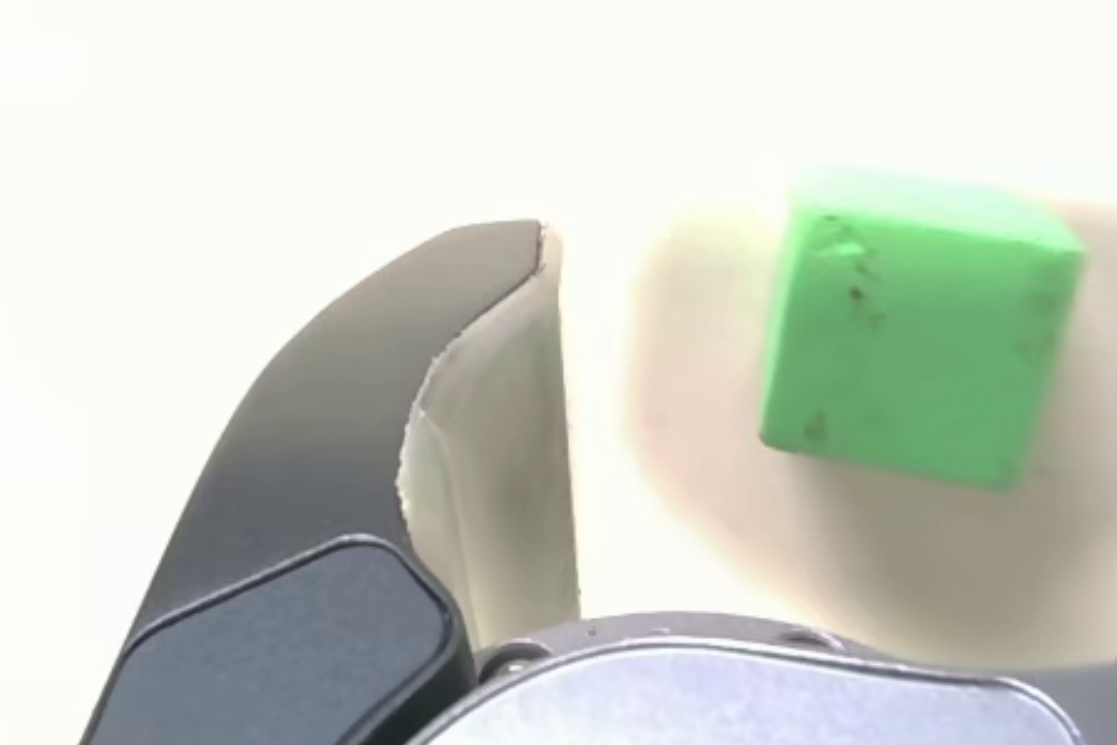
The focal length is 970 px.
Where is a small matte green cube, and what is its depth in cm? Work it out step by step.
Location: (924, 294)
Opposite edges: (775, 298), (1056, 351)
Size in the image = √((1056 − 775)² + (351 − 298)²) = 286 px
Physical size ≈ 4.2 cm
Distance from the camera = focal length × physical size / size in the image = 970 × 4.2 / 286 = 14.2 cm
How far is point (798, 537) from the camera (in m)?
0.203
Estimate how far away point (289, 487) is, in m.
0.079
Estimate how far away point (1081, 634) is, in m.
0.196
